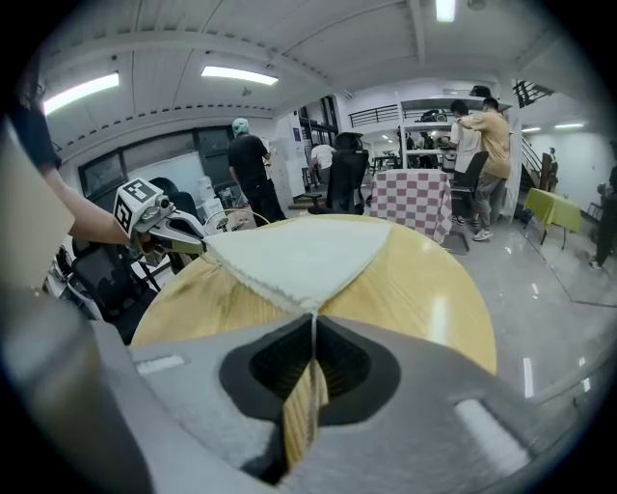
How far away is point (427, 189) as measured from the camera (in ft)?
3.13

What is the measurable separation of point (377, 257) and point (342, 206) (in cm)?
124.7

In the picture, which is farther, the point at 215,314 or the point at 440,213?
the point at 440,213

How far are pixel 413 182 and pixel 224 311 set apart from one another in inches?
55.03

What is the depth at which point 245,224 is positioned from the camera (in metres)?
3.20

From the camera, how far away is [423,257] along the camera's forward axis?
201mm

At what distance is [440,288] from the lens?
0.471 feet

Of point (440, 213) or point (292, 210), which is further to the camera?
point (292, 210)

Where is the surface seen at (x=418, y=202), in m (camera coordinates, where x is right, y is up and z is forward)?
(0.901, 0.343, 1.046)

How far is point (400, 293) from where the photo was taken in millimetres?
159

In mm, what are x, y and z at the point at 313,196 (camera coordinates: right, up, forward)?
(21, 474, 1445)

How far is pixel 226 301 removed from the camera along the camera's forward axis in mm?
204

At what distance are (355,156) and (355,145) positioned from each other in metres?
0.12

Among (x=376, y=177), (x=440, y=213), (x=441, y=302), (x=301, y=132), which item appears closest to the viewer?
(x=441, y=302)

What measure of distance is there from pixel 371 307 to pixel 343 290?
41 mm

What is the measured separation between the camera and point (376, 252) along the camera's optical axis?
0.24 meters

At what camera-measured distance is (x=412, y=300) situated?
0.476ft
